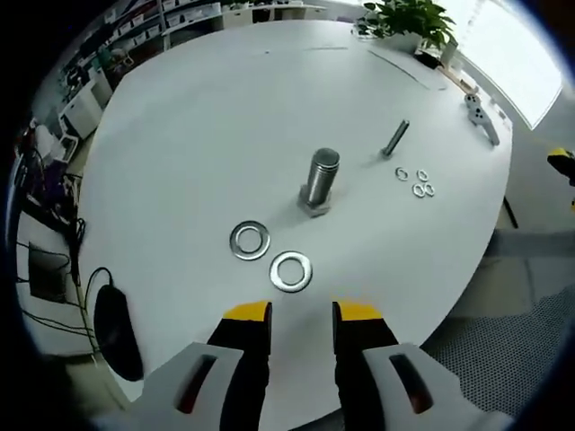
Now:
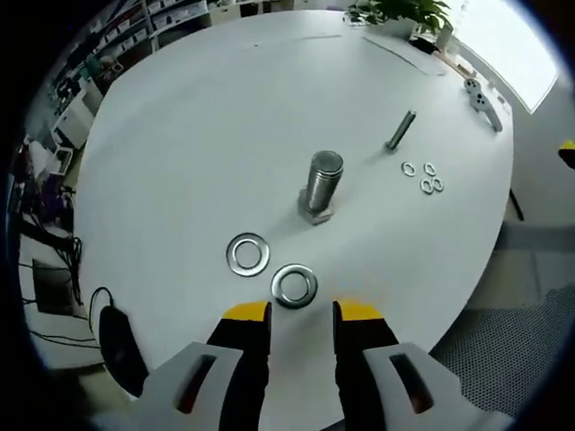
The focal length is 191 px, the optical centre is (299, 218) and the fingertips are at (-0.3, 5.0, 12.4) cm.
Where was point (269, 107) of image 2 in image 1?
[275, 111]
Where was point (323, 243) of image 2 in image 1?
[321, 236]
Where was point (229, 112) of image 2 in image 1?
[237, 113]
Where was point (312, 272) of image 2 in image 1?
[309, 261]
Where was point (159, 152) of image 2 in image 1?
[168, 145]
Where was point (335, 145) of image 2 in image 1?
[334, 146]
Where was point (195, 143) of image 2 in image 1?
[203, 139]
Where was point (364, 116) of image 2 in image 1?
[363, 124]
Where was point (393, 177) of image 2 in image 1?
[387, 180]
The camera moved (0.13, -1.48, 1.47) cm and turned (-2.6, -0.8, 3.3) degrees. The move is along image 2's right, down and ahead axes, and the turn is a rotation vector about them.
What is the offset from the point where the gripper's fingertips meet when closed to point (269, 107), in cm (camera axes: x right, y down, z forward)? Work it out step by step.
In image 1: (275, 111)
Lens distortion: too large to triangulate
Estimated depth: about 20.5 cm
Right of the camera: about -3.8 cm
Down from the camera: about -13.8 cm
Offset = (right, down, depth) - fingertips = (-3.8, -13.8, 20.5) - (-0.3, 5.0, 12.4) = (-3.5, -18.8, 8.1) cm
Between the fingers? no
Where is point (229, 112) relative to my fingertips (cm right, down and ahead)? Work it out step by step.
In image 1: (237, 113)
Lens distortion: too large to triangulate
Estimated depth: about 20.1 cm
Right of the camera: about -8.8 cm
Down from the camera: about -13.3 cm
Offset = (right, down, depth) - fingertips = (-8.8, -13.3, 20.1) - (-0.3, 5.0, 12.4) = (-8.5, -18.3, 7.7) cm
Between the fingers? no
